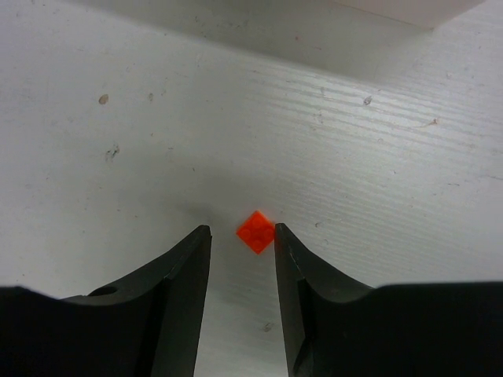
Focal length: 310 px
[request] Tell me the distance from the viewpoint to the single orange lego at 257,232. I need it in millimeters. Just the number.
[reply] 155
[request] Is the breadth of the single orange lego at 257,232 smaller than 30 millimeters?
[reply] Yes
